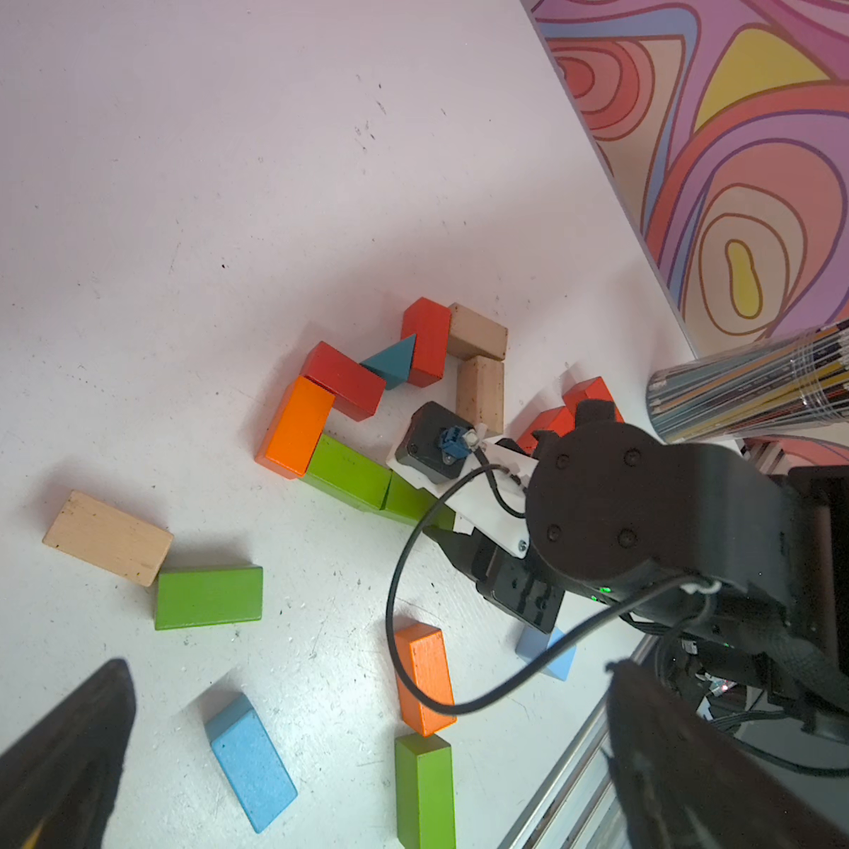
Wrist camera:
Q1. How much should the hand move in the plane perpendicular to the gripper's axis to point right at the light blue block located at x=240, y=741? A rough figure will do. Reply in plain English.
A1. Relative to where the gripper currently aims, the light blue block located at x=240, y=741 lies 7 cm to the left and 19 cm down.

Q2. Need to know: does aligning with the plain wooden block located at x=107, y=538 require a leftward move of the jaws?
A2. yes

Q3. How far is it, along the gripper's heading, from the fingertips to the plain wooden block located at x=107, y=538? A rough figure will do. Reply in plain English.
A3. The remaining forward travel before the fingers are even with the plain wooden block located at x=107, y=538 is 14 cm.

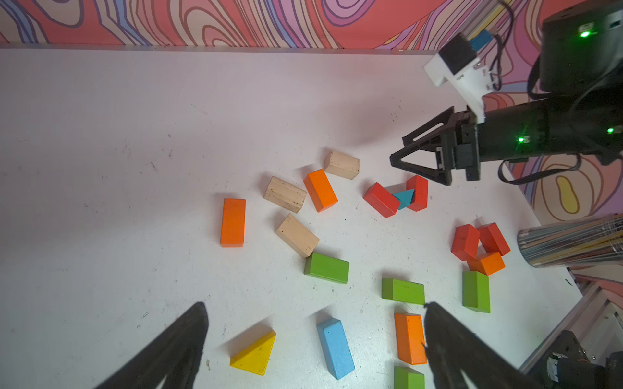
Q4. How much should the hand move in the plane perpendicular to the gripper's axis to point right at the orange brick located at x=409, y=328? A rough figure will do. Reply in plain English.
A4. Relative to where the gripper currently aims, the orange brick located at x=409, y=328 lies 15 cm to the right and 23 cm down.

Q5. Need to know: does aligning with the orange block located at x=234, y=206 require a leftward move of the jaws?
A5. yes

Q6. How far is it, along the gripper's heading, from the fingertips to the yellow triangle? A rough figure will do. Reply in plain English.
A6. The remaining forward travel before the fingers are even with the yellow triangle is 8 cm.

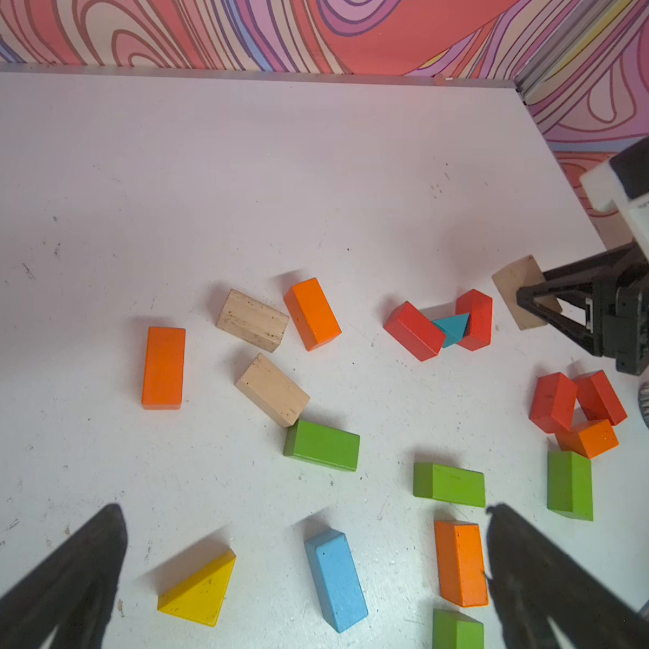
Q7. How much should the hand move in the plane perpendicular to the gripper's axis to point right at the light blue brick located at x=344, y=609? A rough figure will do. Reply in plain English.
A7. Relative to where the gripper currently aims, the light blue brick located at x=344, y=609 lies 3 cm to the right and 22 cm down.

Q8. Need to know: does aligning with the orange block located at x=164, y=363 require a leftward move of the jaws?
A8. yes

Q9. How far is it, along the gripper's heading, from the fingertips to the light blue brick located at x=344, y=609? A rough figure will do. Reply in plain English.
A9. The remaining forward travel before the fingers are even with the light blue brick located at x=344, y=609 is 9 cm.

